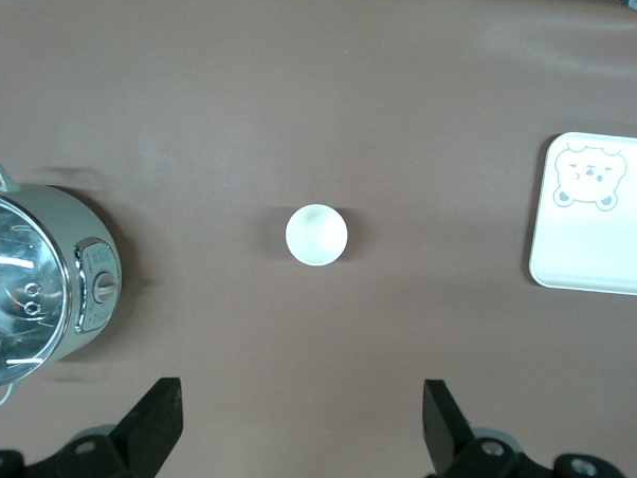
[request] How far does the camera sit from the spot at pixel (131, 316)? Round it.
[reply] The range from the camera to the spot at pixel (131, 316) is 62 cm.
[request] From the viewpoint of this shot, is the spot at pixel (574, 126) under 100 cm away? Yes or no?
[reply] yes
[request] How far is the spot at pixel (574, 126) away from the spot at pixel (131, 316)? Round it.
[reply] distance from the spot at pixel (574, 126) to the spot at pixel (131, 316) is roughly 70 cm
